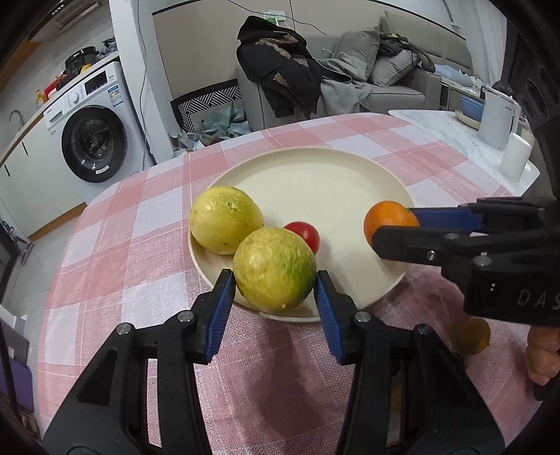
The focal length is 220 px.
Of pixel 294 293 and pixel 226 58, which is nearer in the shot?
pixel 294 293

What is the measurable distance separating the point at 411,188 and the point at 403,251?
15.7 centimetres

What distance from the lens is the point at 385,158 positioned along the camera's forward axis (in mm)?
264

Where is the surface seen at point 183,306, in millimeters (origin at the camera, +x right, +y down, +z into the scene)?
(-71, 67, 149)

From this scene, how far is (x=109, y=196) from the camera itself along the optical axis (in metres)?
0.306

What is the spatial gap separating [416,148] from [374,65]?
4.604ft

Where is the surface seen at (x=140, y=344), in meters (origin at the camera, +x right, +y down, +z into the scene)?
(-0.051, 0.048, 0.060)

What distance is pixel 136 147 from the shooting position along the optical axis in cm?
99.4

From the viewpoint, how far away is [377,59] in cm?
111.3

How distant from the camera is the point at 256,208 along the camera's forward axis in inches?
6.50

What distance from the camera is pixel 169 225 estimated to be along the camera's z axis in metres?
0.222

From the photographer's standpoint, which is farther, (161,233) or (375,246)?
(161,233)

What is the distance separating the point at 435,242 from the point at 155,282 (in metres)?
0.207

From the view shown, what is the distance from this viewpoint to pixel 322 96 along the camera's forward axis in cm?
93.8

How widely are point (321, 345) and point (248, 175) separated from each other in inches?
7.22

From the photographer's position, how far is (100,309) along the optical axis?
0.481 feet

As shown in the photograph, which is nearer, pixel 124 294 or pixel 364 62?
pixel 124 294
